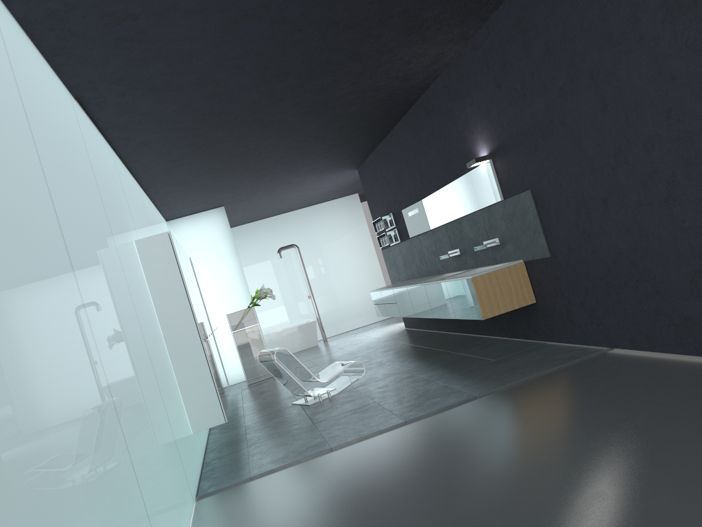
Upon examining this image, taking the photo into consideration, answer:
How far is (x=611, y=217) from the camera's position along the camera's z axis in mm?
5696

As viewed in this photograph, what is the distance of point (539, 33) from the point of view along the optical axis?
19.5 ft

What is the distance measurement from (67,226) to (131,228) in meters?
3.14

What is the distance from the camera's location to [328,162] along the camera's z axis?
12015mm

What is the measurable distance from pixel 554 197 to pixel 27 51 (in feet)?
16.5

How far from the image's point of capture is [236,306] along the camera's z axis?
519 inches

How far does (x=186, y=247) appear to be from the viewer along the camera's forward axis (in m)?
13.1

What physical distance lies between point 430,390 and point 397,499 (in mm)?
2874

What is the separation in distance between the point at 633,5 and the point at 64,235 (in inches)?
175

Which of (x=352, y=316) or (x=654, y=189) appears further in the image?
(x=352, y=316)

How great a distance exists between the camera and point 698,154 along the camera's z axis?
14.8 ft

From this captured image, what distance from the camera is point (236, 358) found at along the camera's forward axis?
43.1ft

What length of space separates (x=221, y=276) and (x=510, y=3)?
28.5 feet

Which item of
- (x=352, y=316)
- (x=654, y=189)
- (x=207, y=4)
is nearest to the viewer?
(x=207, y=4)

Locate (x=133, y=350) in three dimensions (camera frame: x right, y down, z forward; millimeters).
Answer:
(-1667, 563, 4656)

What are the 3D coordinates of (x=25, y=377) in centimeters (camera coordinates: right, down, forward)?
(-122, 38, 228)

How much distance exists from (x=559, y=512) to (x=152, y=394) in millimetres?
3197

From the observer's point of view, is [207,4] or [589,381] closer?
[207,4]

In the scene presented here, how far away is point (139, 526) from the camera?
3.27 metres

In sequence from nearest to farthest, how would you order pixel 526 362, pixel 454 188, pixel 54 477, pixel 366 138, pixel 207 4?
1. pixel 54 477
2. pixel 207 4
3. pixel 526 362
4. pixel 454 188
5. pixel 366 138

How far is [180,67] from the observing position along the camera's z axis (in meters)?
5.56

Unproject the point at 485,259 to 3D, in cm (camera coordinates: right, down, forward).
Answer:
(191, -24, 860)
